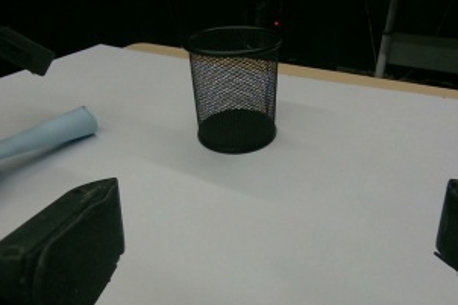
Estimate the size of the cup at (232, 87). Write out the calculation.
Real span ≈ 12.6 cm
Endpoints: (232, 26), (232, 154)
Span in the image = 154 - 26 = 128 px
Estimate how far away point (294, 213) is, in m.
0.254
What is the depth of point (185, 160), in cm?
31.6
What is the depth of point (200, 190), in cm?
28.0
